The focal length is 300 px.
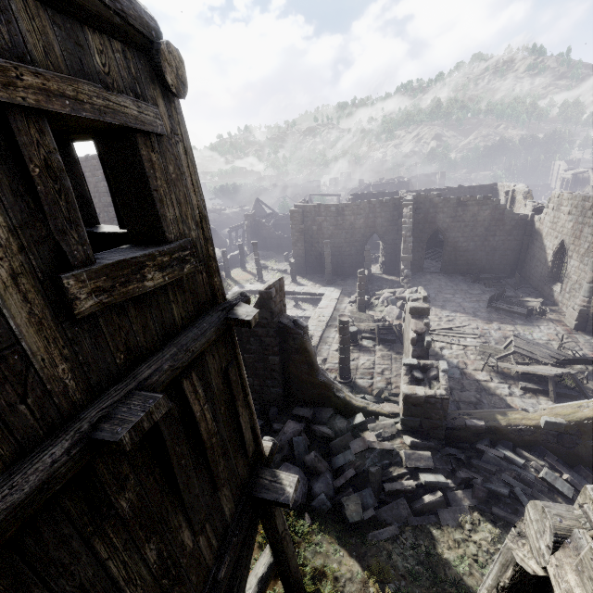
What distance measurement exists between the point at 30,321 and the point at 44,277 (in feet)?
0.88

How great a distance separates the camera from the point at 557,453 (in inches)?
362

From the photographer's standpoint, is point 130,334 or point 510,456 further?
point 510,456

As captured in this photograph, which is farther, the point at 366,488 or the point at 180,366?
the point at 366,488

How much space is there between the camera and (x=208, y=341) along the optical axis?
319 centimetres

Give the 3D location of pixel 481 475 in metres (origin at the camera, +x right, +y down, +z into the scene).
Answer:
(5.49, 5.33, 8.81)

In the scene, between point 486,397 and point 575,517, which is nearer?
point 575,517

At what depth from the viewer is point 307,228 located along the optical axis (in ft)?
94.8

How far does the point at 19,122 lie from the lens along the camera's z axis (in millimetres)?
1614

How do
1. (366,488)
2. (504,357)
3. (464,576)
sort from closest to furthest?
(464,576) < (366,488) < (504,357)

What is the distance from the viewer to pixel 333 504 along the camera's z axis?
8.38 metres

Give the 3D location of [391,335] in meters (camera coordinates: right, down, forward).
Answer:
(5.60, 2.32, 17.47)

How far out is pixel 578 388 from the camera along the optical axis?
1196 cm

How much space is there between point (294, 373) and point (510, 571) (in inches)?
320

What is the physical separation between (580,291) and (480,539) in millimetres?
16492

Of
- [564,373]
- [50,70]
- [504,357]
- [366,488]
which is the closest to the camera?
[50,70]

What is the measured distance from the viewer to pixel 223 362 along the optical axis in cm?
369

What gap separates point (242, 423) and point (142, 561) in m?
1.80

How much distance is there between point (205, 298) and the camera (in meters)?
3.40

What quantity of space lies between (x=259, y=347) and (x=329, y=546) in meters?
5.87

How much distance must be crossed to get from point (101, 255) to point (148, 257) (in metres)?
0.36

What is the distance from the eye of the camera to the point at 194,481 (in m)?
3.05

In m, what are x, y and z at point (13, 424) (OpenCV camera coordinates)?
(-1.54, 0.70, 1.61)
